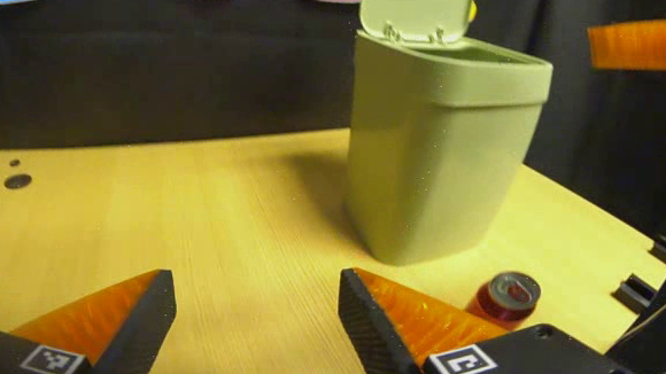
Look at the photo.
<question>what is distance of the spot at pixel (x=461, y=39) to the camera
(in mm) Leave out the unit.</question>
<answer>509</answer>
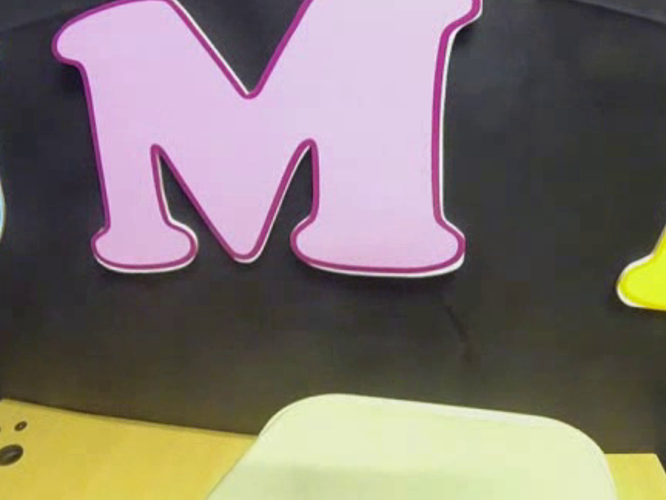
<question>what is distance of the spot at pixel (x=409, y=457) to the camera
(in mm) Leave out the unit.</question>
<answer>232</answer>
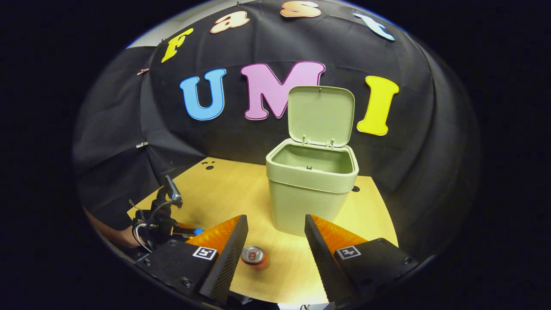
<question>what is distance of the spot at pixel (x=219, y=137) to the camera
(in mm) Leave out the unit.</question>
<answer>736</answer>
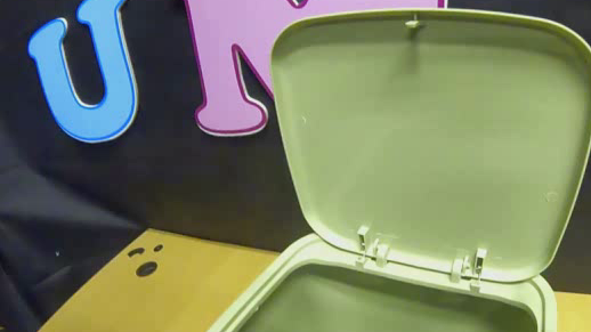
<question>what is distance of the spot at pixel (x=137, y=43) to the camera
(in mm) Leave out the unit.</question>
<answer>466</answer>
